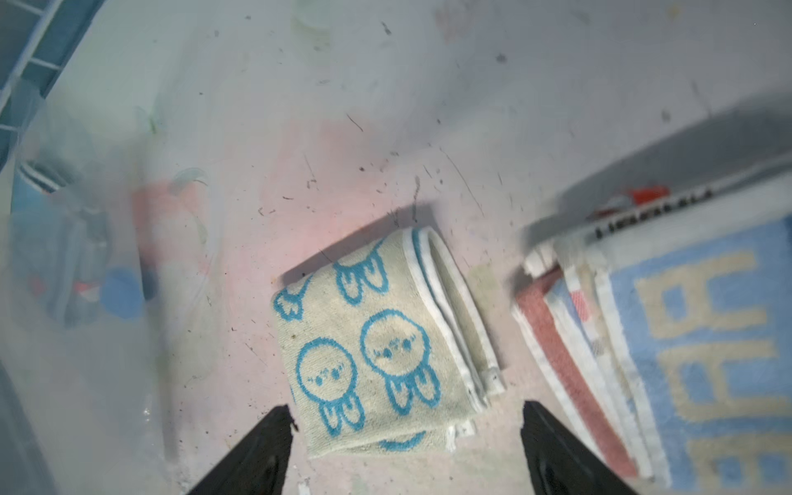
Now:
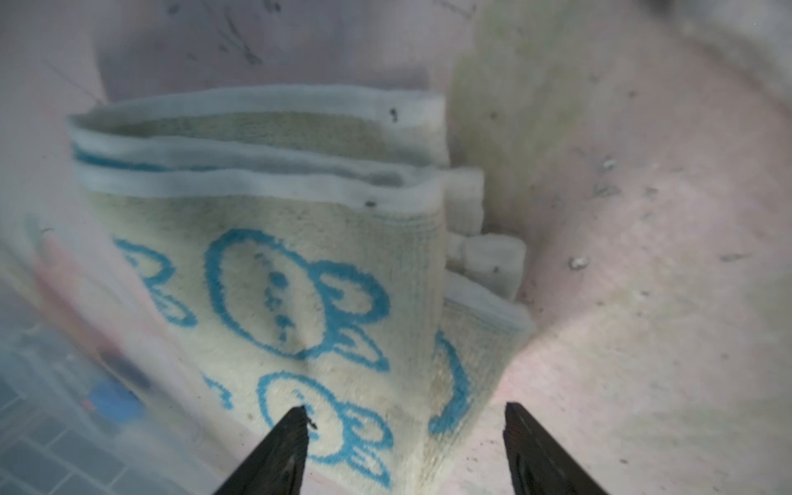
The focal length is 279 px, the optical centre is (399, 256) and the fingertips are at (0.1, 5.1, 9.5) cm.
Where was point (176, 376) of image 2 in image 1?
[188, 306]
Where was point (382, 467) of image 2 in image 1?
[338, 427]
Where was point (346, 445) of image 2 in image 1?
[329, 403]
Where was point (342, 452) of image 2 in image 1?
[322, 401]
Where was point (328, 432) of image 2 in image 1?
[328, 390]
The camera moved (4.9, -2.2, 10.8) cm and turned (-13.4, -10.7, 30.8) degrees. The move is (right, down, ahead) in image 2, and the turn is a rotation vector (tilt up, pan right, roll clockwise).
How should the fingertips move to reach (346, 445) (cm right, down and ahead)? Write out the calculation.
In image 1: (329, 403)
Lens distortion: small
With the camera's turn undone = (329, 403) rotated by (13.4, 10.7, -30.8) degrees = (444, 330)
Disparity in y = 330 - 445 = -115 px
Pixels from centre = 330 - 256 = 74 px
Depth = (focal length * move down - pixels from centre * move ahead) / disparity = (279 * (-2.2) - 74 * 10.8) / (-115) = (-613.8 - 799.2) / (-115) = -1413 / (-115) = 12.3 cm
Right of the camera ≈ -2.4 cm
Down from the camera ≈ 7.8 cm
From the fingertips = (right, down, depth) - fingertips = (-2.4, 7.8, 12.3) - (0.1, 5.1, 9.5) = (-2.5, 2.7, 2.8) cm
Between the fingers? no
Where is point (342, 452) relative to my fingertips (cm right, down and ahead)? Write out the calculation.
In image 1: (322, 401)
Lens distortion: small
With the camera's turn undone = (322, 401) rotated by (13.4, 10.7, -30.8) degrees = (438, 331)
Disparity in y = 331 - 452 = -121 px
Pixels from centre = 331 - 256 = 75 px
Depth = (focal length * move down - pixels from centre * move ahead) / disparity = (279 * (-2.2) - 75 * 10.8) / (-121) = (-613.8 - 810) / (-121) = -1423.8 / (-121) = 11.8 cm
Right of the camera ≈ -2.4 cm
Down from the camera ≈ 7.8 cm
From the fingertips = (right, down, depth) - fingertips = (-2.4, 7.8, 11.8) - (0.1, 5.1, 9.5) = (-2.5, 2.7, 2.3) cm
Between the fingers? no
